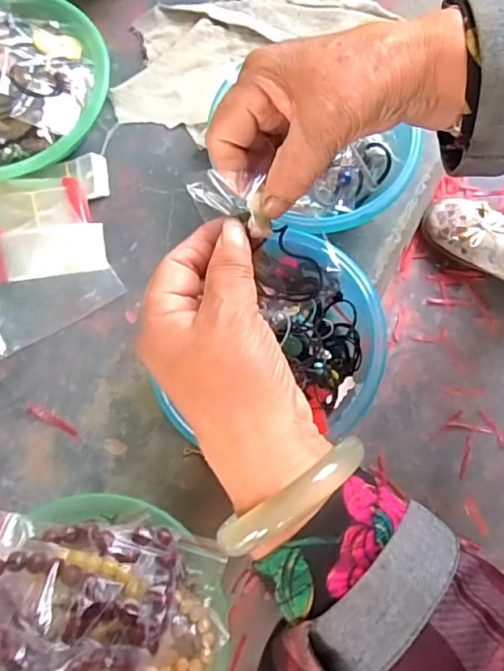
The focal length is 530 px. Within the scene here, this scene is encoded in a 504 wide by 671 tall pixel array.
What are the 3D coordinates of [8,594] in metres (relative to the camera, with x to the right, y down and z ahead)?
(-0.175, 0.189, 0.450)

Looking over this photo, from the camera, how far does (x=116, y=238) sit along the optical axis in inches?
25.13

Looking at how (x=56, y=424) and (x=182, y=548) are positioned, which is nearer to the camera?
(x=182, y=548)

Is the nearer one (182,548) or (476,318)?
(182,548)

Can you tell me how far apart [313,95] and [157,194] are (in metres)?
0.430

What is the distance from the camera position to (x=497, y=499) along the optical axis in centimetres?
69.6

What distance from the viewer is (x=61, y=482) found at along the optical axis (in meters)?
0.601

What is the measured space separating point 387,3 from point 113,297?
506 millimetres

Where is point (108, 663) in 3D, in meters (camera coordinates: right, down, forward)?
(-0.094, 0.224, 0.413)

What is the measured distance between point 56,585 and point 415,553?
12.64 inches

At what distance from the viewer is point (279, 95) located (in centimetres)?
24.9

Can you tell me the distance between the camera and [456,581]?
0.735 feet

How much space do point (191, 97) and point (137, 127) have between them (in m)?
0.075

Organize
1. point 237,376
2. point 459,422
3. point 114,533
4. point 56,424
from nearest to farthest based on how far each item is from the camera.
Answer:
1. point 237,376
2. point 114,533
3. point 56,424
4. point 459,422

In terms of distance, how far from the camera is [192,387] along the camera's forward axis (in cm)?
23.2

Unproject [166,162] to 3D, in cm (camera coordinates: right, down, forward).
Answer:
(-9.8, -21.4, 64.8)

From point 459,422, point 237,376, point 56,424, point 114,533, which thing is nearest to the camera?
point 237,376

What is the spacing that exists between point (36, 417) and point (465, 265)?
587 millimetres

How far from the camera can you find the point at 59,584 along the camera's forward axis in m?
0.446

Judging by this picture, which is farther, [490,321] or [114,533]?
[490,321]

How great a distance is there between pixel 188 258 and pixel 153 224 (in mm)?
388

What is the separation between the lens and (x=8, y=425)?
62.0 cm

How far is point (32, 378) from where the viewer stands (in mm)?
624
